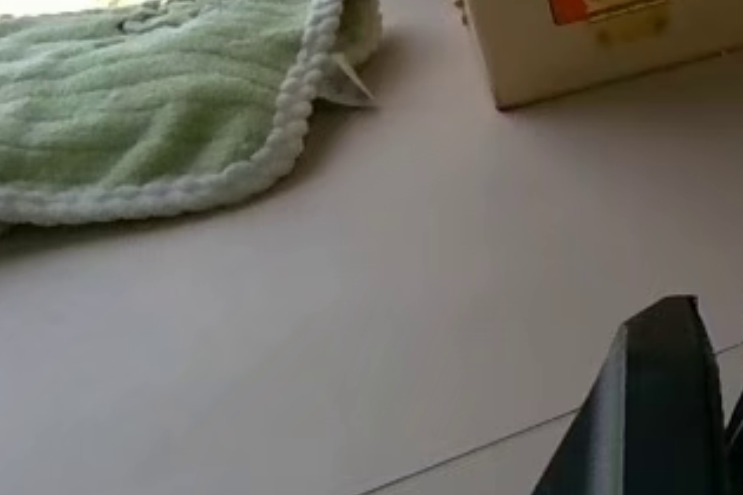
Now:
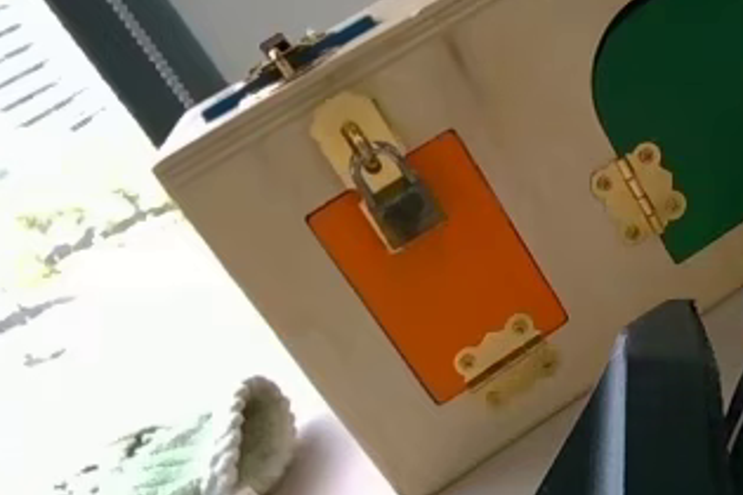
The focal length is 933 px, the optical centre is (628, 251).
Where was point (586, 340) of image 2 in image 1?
[698, 15]
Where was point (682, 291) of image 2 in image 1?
out of view
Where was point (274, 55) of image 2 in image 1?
out of view
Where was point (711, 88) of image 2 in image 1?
out of view
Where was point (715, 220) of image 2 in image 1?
out of view
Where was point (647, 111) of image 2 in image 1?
out of view
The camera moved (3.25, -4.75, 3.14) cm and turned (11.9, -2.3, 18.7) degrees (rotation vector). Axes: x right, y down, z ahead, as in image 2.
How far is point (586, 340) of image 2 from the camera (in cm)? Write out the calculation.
Match in image 1: (698, 15)
Lens distortion: small
Corrected for the turn = (698, 15) rotated by (-11.9, 2.3, -18.7) degrees = (686, 194)
Disparity in y = 194 - 340 = -146 px
Pixels from centre = 194 - 251 = -57 px
Depth = (focal length · move down - pixels from centre · move ahead) / disparity = (933 · (-4.75) - (-57) · 3.14) / (-146) = (-4431.75 - (-178.98)) / (-146) = -4252.77 / (-146) = 29.1 cm
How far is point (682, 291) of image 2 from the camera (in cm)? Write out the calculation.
Match in image 1: out of view, so can't triangulate
Depth ≈ 29.3 cm
